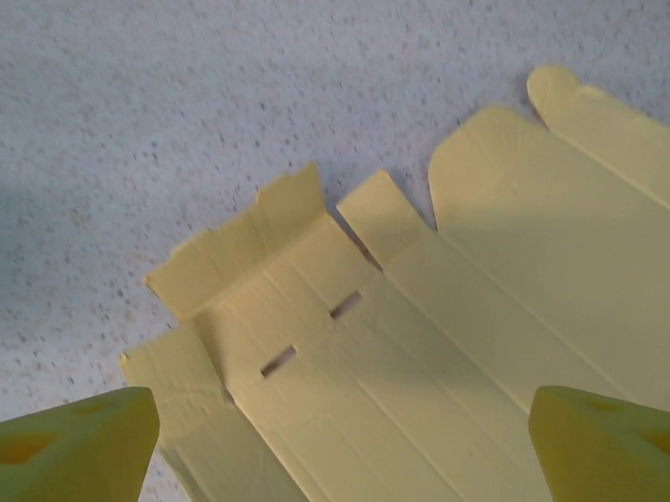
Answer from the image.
1. I'd like to know the distance between the surface at 393,64 and the card near 419,356.
1: 12.4 cm 2: 7.6 cm 3: 20.2 cm
3
2. From where this photo was taken, how far away is the card near 419,356?
1: 20.9 cm 2: 2.5 cm 3: 10.2 cm 4: 5.0 cm
1
3. Please determine whether the surface at 509,139 is closer to the camera than the surface at 24,115.
1: No 2: Yes
2
4. What depth would a depth sensor at the camera report for the surface at 121,120?
1: 13.3 cm 2: 28.9 cm 3: 6.1 cm
2
5. Tell which is farther away: the surface at 515,326 or the surface at 521,26.
1: the surface at 521,26 2: the surface at 515,326
1
6. From this vantage point, how far off is the surface at 393,64?
1: 13.5 cm 2: 28.8 cm 3: 6.3 cm
2
